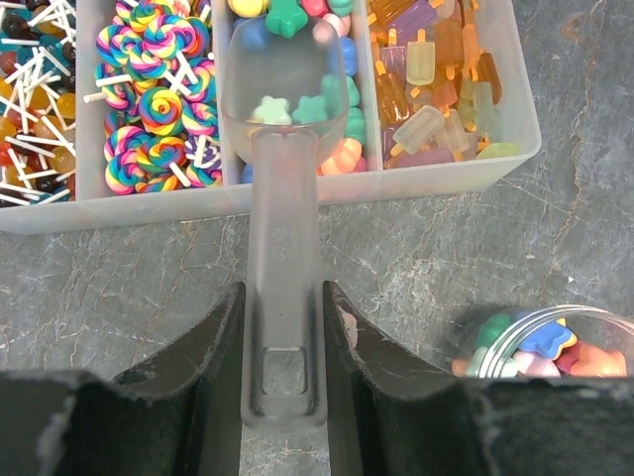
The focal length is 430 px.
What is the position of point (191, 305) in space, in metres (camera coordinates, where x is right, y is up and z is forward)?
(-0.072, -0.039, 0.242)

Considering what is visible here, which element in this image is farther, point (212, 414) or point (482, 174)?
point (482, 174)

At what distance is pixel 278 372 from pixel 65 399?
96mm

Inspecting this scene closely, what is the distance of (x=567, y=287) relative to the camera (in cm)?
24.3

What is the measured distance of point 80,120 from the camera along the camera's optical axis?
0.208 m

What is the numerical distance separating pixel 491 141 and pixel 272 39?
129 millimetres

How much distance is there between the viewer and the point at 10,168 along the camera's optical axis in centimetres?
23.1

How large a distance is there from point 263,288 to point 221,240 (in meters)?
0.124

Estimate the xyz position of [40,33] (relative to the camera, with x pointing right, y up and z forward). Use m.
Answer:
(-0.162, 0.119, 0.239)

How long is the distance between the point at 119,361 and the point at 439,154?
210 mm

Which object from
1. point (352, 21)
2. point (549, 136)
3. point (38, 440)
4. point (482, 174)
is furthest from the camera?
point (549, 136)

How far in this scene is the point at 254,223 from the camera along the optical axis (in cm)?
14.3

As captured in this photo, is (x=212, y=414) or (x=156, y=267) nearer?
(x=212, y=414)

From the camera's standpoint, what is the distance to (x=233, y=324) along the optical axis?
104mm

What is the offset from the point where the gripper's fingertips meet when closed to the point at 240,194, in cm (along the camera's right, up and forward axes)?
(-2.6, 4.0, 5.7)

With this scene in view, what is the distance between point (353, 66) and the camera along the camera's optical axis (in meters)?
0.235

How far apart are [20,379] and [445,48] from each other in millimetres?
250

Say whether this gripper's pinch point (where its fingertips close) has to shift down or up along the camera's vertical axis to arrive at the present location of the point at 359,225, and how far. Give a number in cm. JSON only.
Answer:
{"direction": "up", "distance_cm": 2.6}

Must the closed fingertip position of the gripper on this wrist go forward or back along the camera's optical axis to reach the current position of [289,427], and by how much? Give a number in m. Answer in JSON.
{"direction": "back", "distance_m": 0.028}

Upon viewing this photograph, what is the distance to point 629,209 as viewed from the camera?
249 millimetres

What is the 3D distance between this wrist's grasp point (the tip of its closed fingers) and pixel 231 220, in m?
0.113

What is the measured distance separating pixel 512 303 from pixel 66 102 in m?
0.273

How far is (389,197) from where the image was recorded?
248 mm

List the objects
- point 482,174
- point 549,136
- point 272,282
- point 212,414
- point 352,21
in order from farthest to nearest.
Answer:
point 549,136, point 352,21, point 482,174, point 272,282, point 212,414

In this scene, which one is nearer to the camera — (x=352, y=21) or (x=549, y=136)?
(x=352, y=21)

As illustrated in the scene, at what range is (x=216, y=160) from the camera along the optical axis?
22.3 centimetres

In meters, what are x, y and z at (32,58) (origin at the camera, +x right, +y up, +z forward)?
(-0.160, 0.101, 0.230)
